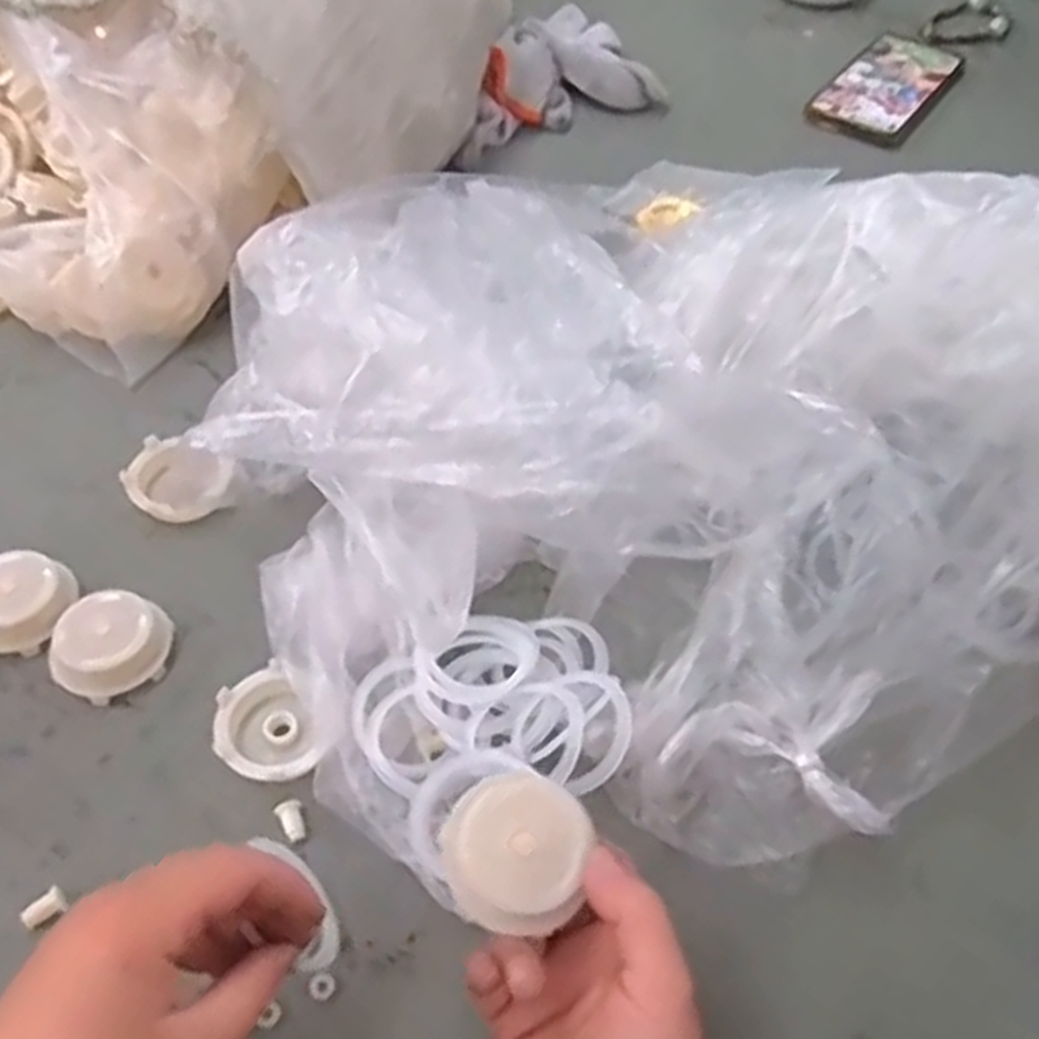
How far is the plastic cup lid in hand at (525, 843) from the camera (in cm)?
35.0
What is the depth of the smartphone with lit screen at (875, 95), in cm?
82.7
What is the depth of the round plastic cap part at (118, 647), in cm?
47.0
